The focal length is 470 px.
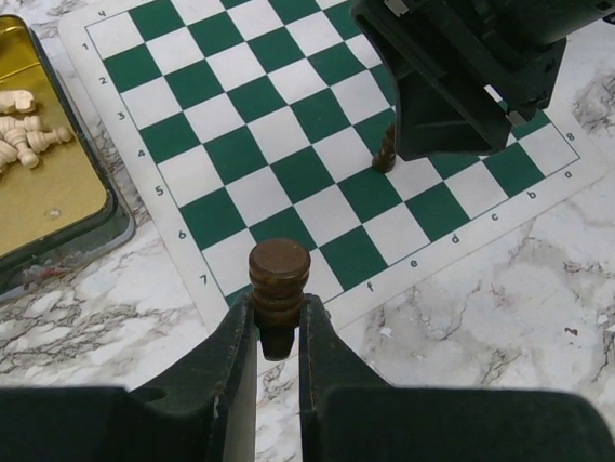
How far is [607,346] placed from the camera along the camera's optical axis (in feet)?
1.07

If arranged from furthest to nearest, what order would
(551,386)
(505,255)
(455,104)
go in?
(505,255)
(551,386)
(455,104)

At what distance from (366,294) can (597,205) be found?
0.650 feet

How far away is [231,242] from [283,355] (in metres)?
0.20

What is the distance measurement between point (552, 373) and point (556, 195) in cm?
13.5

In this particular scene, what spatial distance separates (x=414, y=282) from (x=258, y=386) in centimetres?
12.8

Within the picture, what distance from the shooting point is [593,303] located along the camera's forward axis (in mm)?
335

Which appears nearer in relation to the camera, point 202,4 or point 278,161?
point 278,161

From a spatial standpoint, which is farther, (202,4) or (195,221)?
(202,4)

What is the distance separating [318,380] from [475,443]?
5.0 cm

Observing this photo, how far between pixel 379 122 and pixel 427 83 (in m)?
0.14

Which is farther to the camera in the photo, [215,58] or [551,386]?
[215,58]

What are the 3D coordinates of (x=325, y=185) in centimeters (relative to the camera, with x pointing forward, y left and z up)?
(35.2, -1.3, 3.4)

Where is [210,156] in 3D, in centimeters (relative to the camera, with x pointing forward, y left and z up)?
(35.4, 7.3, 5.6)

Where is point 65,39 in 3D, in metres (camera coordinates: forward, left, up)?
(0.384, 0.199, 0.157)

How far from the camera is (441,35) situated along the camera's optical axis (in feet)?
0.67

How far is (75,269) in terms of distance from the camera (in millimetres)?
318

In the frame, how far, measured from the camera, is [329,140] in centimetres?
36.5

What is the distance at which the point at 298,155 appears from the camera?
35.9 cm

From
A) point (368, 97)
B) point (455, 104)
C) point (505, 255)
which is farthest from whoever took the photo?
point (368, 97)

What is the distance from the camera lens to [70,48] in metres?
0.38

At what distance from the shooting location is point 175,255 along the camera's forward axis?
1.069ft

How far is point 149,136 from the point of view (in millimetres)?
357
